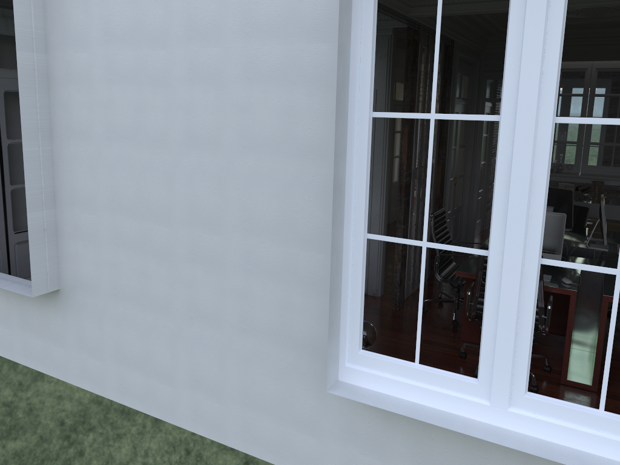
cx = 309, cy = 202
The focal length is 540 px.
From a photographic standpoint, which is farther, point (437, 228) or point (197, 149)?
point (437, 228)

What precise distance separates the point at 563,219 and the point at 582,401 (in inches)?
52.6

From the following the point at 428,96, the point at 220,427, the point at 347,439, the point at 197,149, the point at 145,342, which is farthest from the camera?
the point at 428,96

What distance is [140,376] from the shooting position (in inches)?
137

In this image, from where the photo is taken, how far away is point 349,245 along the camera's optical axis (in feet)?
8.05

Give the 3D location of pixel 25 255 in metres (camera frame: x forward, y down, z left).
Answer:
(5.27, 0.52, 2.80)

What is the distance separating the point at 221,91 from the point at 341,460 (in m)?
2.04

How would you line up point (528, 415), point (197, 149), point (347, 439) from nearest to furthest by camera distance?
point (528, 415), point (347, 439), point (197, 149)

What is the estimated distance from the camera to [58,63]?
3.44 metres

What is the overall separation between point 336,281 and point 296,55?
1.10 m

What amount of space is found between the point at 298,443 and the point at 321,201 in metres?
1.35

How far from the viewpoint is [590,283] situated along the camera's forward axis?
437 centimetres

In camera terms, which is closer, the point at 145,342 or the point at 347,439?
the point at 347,439

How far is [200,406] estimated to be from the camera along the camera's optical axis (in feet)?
10.7

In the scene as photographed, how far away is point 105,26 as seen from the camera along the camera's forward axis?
3.19 metres

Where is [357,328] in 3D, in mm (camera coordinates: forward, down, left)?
(2512, 590, -223)

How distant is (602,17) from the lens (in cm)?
567

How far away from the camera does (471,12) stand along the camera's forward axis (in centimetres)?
438

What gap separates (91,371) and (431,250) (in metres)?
4.05

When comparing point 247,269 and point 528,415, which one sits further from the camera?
point 247,269

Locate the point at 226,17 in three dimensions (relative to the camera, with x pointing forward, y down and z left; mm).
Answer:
(2769, -957, 430)

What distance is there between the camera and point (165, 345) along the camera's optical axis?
332 cm

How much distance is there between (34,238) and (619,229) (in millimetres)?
6687
